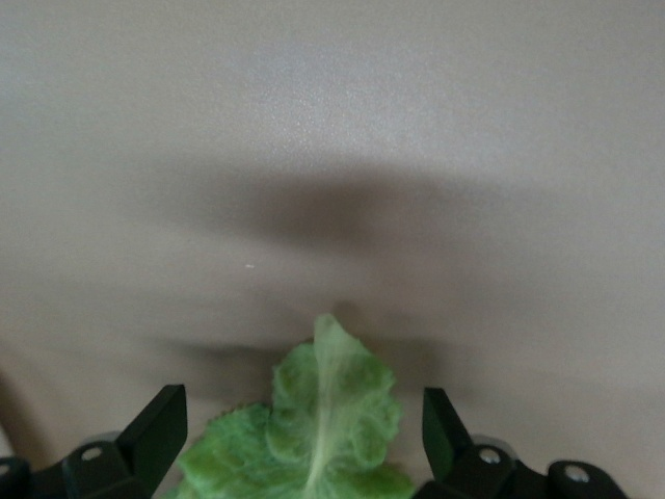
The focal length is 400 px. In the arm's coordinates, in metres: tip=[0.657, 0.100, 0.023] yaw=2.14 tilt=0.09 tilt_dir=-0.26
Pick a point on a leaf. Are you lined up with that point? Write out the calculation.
Leaf: at (328, 431)
Going straight down, the gripper lands at: (313, 375)
Error right in the image ≈ 0.007 m
Error up in the image ≈ -0.028 m
Image right, in the arm's axes = (cos(yaw), sin(yaw)) = (cos(2.14), sin(2.14)) = (-0.539, 0.842)
Image up, in the arm's axes = (-sin(yaw), cos(yaw)) = (-0.842, -0.539)
Move = error right × image right + error up × image up = 0.007 × (-0.539, 0.842) + (-0.028) × (-0.842, -0.539) = (0.020, 0.021) m
New position = tip + move = (0.657, 0.100) + (0.020, 0.021) = (0.677, 0.121) m
Length of the move = √(0.020² + 0.021²) = 0.029 m
Lined up (within 0.02 m)? 0.029 ≥ 0.02, so no
